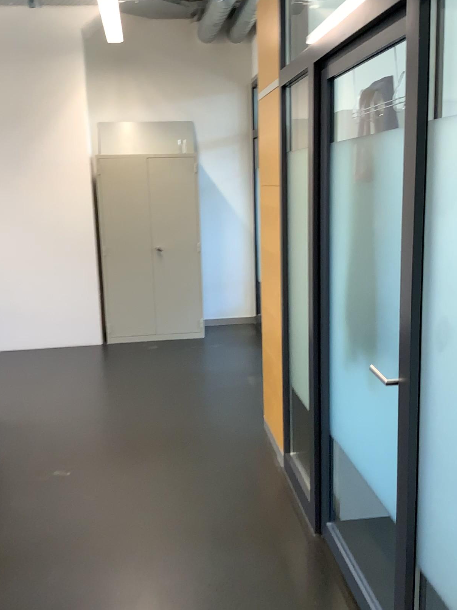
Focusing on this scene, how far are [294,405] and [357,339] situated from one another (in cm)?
103

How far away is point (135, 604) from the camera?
2377 mm

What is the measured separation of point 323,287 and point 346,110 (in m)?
0.71

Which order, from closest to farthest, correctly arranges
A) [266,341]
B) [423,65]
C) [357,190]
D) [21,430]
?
[423,65], [357,190], [266,341], [21,430]

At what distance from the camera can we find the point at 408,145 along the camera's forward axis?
1.55 metres

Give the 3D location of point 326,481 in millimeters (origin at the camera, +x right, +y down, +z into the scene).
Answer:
(436, 787, 2744)

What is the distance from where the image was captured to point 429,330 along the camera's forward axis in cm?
158

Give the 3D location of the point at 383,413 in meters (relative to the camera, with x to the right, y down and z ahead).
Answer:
(0.52, 0.36, 2.05)

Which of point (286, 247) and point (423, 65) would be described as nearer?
point (423, 65)

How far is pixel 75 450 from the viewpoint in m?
3.74

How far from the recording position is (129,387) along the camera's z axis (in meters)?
4.89

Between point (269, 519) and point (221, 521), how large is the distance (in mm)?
233

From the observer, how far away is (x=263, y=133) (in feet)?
10.8

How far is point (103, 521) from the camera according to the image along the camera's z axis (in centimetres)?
296

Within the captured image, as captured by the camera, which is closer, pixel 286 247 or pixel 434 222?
pixel 434 222

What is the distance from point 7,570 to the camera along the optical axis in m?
2.61

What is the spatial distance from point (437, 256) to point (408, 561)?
0.92 metres

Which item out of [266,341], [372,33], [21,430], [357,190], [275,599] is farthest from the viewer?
[21,430]

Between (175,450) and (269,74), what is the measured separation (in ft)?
7.35

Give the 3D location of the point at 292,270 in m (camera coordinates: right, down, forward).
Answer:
(0.32, -0.17, 3.05)

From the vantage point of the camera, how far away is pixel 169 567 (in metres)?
2.60

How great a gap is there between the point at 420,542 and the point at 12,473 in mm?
2462
